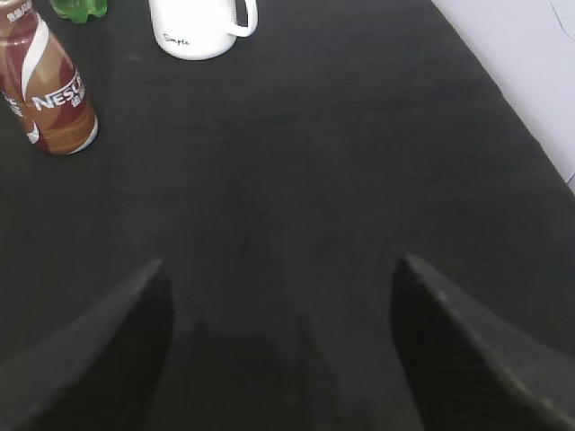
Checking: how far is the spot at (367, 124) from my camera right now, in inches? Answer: 15.6
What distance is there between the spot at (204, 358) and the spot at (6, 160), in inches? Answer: 9.4
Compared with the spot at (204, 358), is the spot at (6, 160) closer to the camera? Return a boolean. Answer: false
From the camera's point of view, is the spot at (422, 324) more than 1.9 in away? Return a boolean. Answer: true
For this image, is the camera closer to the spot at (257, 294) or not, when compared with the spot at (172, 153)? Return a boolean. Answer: true
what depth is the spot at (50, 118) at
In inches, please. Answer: 12.9
